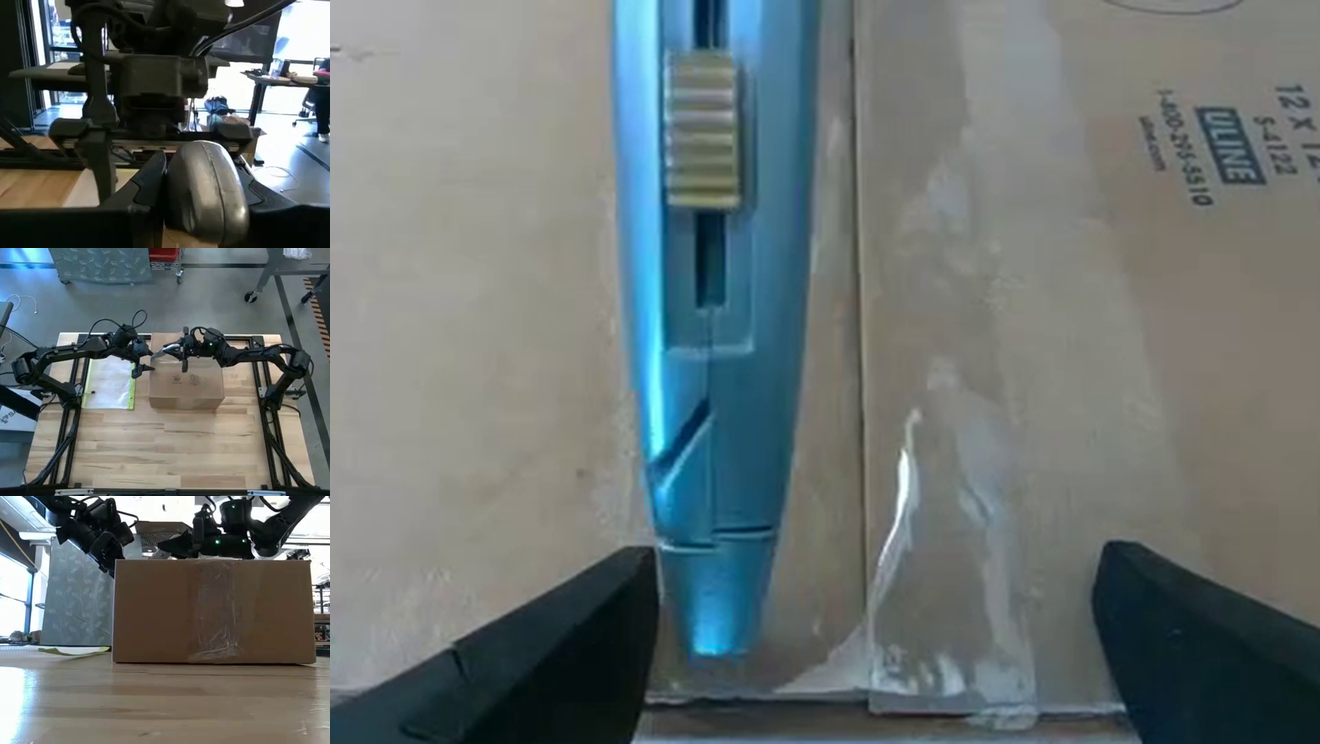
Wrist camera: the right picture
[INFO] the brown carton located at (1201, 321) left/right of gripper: right
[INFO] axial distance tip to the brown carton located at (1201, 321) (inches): 1.6
